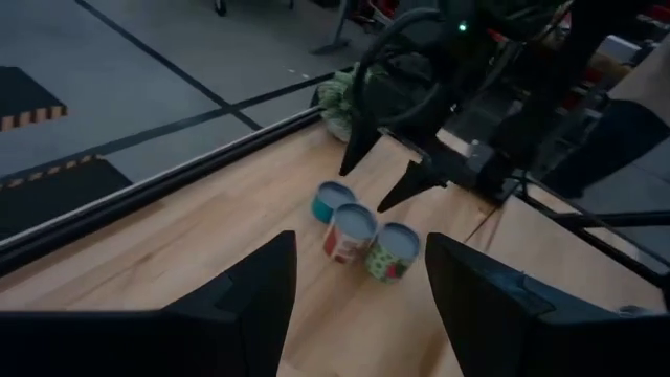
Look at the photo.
(1) What's the straight distance from the spot at (116, 92) over to the spot at (91, 110) (inches)? Reply in plain English.
Solution: About 9.3 in apart.
(2) Let me know whether the spot at (69, 259) is farther from the camera than 9 in.
Solution: yes
(3) The spot at (490, 186) farther than the spot at (469, 97) by (inches)? Reply in plain English.
Solution: 14.8 in more distance.
(4) Can you tell me whether the spot at (116, 92) or the spot at (498, 209) is closer to the camera? Reply in plain English.
Solution: That would be the spot at (498, 209).
(5) Give me the range from the camera to the spot at (91, 110). Measure in inches. Reply in plain English.
Solution: Estimated at 74.1 in.
(6) Could you estimate how far the spot at (50, 217) is from the camera (inches)? Reply in plain English.
Solution: About 52.4 in.
